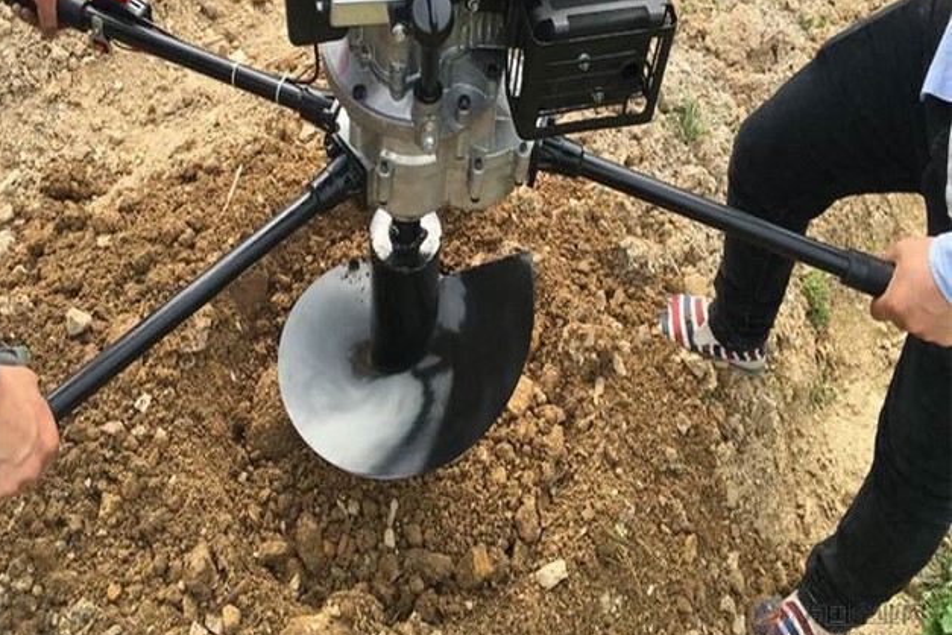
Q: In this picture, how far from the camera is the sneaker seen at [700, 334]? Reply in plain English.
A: Close to 2.46 metres.
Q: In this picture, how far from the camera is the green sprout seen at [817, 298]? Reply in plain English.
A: Close to 2.71 metres.
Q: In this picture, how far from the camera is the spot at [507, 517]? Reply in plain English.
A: Close to 2.31 metres.
